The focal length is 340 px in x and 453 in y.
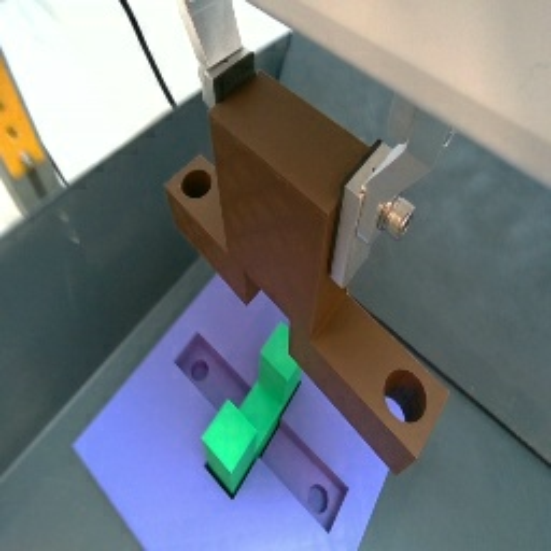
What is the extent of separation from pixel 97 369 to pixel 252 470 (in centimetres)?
20.4

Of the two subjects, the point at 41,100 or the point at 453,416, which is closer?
the point at 41,100

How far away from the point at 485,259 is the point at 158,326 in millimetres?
385

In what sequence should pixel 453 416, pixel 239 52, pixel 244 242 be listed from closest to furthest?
pixel 239 52
pixel 244 242
pixel 453 416

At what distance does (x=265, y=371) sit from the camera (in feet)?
0.973

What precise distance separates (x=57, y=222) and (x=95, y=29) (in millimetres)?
257

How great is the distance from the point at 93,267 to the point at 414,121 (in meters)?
0.335

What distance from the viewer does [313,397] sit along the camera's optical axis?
1.072 ft

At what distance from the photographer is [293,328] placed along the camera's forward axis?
0.173 meters

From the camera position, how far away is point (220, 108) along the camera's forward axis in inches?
5.25

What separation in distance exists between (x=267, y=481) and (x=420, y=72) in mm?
278

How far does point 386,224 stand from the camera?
0.109 m

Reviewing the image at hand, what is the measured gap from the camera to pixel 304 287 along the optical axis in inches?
5.63

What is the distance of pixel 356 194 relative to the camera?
0.339ft

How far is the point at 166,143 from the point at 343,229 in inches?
11.94

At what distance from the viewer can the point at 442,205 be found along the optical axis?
391mm

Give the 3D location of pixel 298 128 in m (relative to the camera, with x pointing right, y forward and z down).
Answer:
(0.011, 0.127, -0.042)

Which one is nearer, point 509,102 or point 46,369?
point 509,102

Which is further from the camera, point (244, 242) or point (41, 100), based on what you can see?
point (41, 100)

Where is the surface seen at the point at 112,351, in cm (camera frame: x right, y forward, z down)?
(-18.1, 38.7, 6.7)

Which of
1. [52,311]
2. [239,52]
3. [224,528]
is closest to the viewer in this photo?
[239,52]

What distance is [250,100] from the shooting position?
0.135 meters

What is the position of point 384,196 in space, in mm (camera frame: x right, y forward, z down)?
(36, 105, -18)
